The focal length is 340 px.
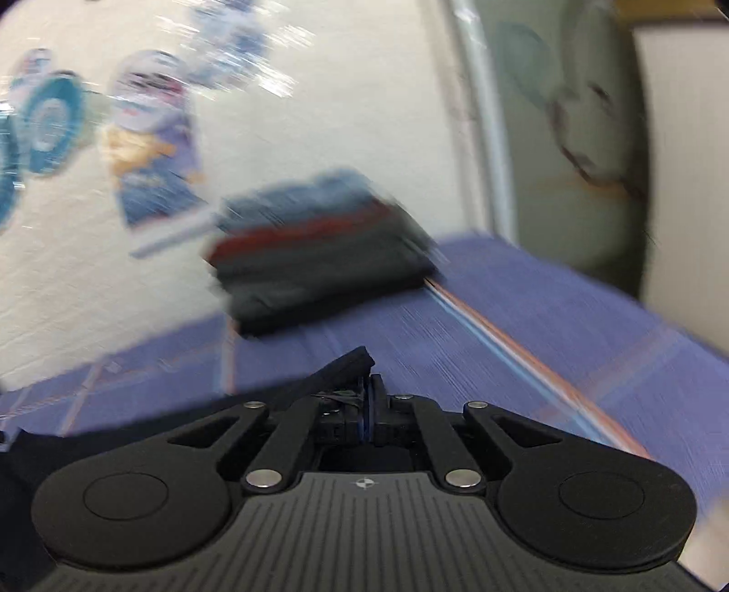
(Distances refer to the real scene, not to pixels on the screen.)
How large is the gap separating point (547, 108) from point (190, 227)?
31.60 inches

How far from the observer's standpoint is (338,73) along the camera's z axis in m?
0.510

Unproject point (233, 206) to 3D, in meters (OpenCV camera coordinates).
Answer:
(-0.176, -0.122, 0.422)

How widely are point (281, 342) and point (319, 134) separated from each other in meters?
0.370

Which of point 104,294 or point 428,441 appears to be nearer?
point 428,441

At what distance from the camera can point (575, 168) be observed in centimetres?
66.8

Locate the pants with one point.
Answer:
[342, 364]

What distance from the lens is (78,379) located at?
44.6cm

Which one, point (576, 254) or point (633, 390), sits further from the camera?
point (576, 254)

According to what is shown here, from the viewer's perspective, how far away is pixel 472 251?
0.527 meters

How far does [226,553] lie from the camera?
0.036m

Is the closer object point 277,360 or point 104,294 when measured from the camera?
point 277,360

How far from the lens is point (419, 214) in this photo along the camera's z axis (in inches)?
25.16

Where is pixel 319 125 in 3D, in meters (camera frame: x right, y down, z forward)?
(-0.080, -0.302, 0.541)

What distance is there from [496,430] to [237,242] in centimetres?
39.7

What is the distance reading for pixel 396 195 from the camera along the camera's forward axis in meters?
0.616

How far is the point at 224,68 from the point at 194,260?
13.95 inches

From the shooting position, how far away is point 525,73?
0.574 metres
